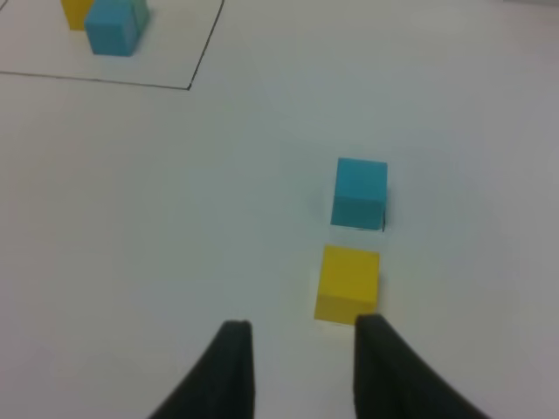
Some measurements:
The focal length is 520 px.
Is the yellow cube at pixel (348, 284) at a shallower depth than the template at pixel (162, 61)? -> yep
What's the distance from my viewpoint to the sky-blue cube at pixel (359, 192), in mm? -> 411
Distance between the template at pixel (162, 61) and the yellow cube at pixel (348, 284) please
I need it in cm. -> 35.8
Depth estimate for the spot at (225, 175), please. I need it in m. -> 0.479
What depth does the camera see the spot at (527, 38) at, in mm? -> 602
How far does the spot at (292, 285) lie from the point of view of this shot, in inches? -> 15.9
